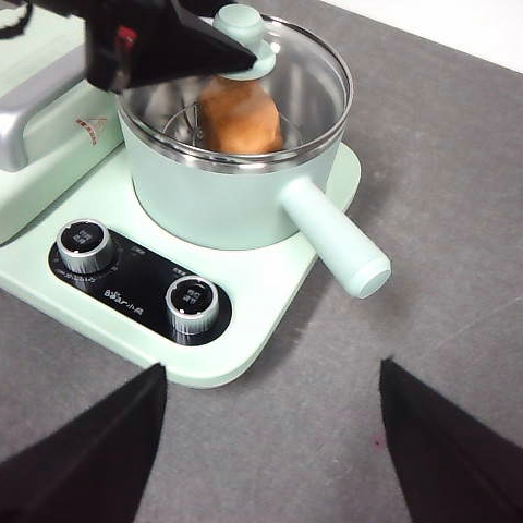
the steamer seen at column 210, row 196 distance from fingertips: 0.204 m
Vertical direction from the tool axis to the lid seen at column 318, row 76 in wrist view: up
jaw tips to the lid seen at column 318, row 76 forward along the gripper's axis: 0.272 m
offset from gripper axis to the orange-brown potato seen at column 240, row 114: 0.022 m to the left, then 0.044 m up
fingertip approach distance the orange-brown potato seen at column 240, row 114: 0.232 m
